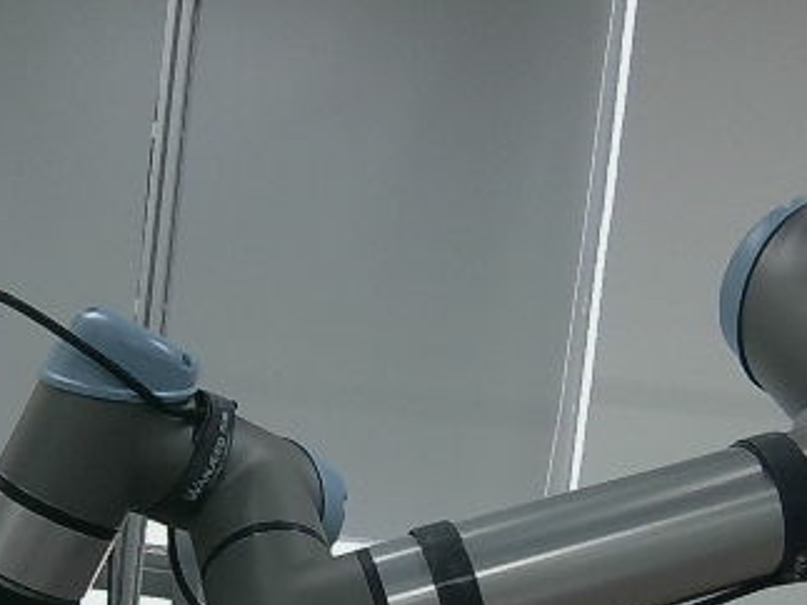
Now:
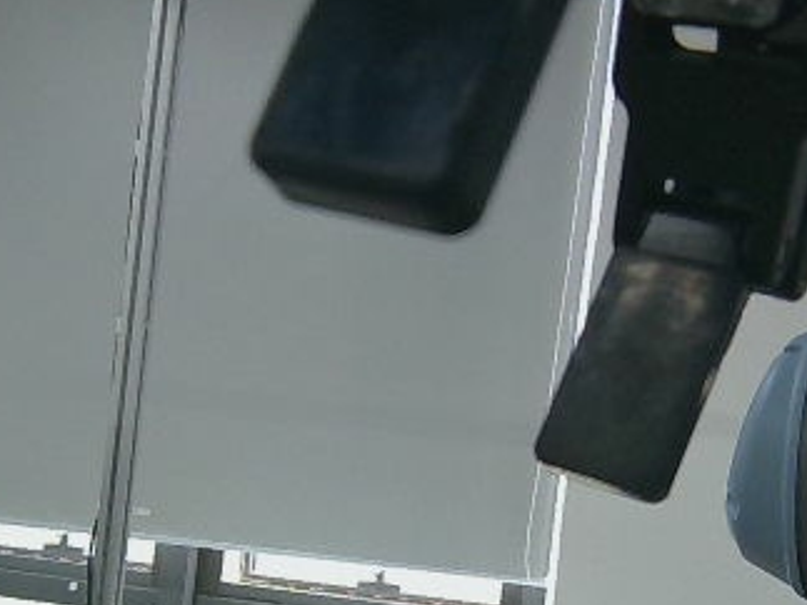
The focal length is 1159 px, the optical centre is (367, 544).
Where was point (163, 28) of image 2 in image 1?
[180, 9]
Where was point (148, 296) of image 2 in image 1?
[166, 277]
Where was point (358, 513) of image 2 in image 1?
[373, 494]
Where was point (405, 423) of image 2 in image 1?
[421, 404]
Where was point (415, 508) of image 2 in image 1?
[431, 489]
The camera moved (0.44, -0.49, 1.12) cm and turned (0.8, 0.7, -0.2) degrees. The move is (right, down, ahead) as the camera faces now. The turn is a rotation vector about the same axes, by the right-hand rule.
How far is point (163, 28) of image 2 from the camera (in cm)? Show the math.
In image 1: (180, 9)
Lens distortion: small
Without the rotation = (180, 9) rotated by (-0.8, -0.7, 0.2) degrees = (169, 27)
Shift in x = 169 - 163 = 6 px, too small to triangulate
Estimated depth ~ 135.3 cm
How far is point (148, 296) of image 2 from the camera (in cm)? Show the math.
In image 1: (166, 277)
Lens distortion: small
Without the rotation = (166, 277) rotated by (-0.8, -0.7, 0.2) degrees = (153, 293)
Shift in x = 153 - 148 = 5 px, too small to triangulate
Estimated depth ~ 137.7 cm
